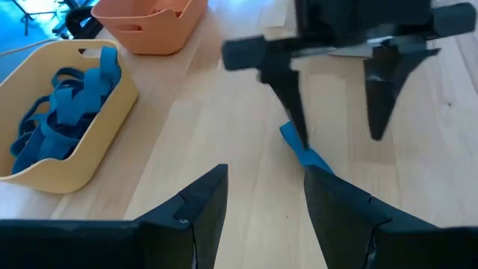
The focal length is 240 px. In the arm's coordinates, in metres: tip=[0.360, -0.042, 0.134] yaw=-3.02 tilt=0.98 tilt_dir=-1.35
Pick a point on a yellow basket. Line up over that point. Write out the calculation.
Yellow basket: at (54, 175)
Spot straight below the gripper: (275, 246)
Error right in the picture ≈ -0.222 m
Error up in the picture ≈ 0.063 m
Picture right, in the arm's axes = (cos(yaw), sin(yaw)) = (cos(-3.02), sin(-3.02)) = (-0.993, -0.121)
Picture up, in the arm's axes = (-sin(yaw), cos(yaw)) = (0.121, -0.993)
Move = error right * picture right + error up * picture up = -0.222 * (-0.993, -0.121) + 0.063 * (0.121, -0.993) = (0.228, -0.036) m
New position = tip + move = (0.360, -0.042) + (0.228, -0.036) = (0.588, -0.078) m
Length of the move = sqrt(0.228^2 + (-0.036)^2) = 0.231 m
Lined up before moving (within 0.02 m)? 0.231 >= 0.02, so no
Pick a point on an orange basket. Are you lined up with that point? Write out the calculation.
Orange basket: at (151, 25)
Spot straight below the gripper: (275, 246)
Error right in the picture ≈ -0.155 m
Error up in the picture ≈ 0.294 m
Picture right, in the arm's axes = (cos(yaw), sin(yaw)) = (cos(-3.02), sin(-3.02)) = (-0.993, -0.121)
Picture up, in the arm's axes = (-sin(yaw), cos(yaw)) = (0.121, -0.993)
Move = error right * picture right + error up * picture up = -0.155 * (-0.993, -0.121) + 0.294 * (0.121, -0.993) = (0.189, -0.273) m
New position = tip + move = (0.360, -0.042) + (0.189, -0.273) = (0.549, -0.315) m
Length of the move = sqrt(0.189^2 + (-0.273)^2) = 0.332 m
Lined up (within 0.02 m)? 0.332 >= 0.02, so no
